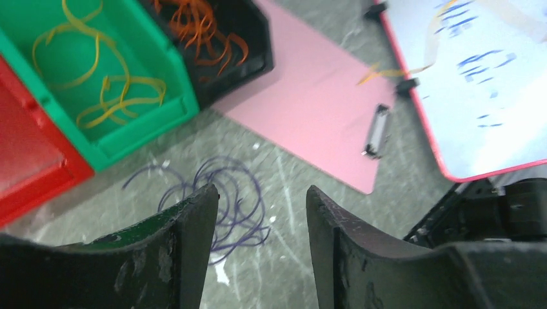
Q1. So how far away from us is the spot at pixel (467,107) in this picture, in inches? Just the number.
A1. 16.2

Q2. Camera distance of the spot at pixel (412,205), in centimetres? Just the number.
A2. 42.9

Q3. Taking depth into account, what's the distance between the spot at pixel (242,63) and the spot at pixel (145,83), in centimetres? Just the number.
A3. 11.7

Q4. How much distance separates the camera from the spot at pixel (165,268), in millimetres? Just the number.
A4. 77

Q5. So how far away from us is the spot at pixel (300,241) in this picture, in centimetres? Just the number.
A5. 34.8

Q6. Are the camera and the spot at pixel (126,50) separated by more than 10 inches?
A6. Yes.

